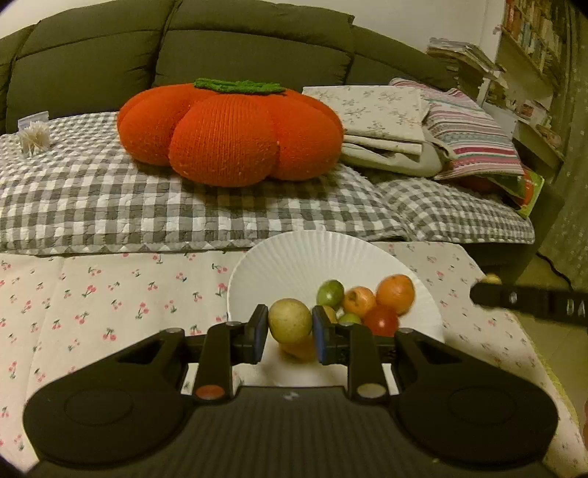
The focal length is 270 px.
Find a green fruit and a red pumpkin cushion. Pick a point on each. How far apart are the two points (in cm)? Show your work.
Green fruit: pixel (331, 292), depth: about 26.3 cm
Red pumpkin cushion: pixel (241, 133), depth: about 27.8 cm
Difference in the image plane: about 19.2 cm
Depth difference = 27.8 - 26.3 = 1.5 cm
Distance = sqrt(difference in the image plane^2 + depth difference^2) = sqrt(19.2^2 + 1.5^2) = 19.3 cm
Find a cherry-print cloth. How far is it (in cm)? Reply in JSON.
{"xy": [68, 312], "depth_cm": 19.9}
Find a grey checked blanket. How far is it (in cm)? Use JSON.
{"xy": [80, 196], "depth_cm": 25.7}
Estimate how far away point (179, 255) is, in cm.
29.2
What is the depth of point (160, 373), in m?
0.063
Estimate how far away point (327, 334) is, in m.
0.110
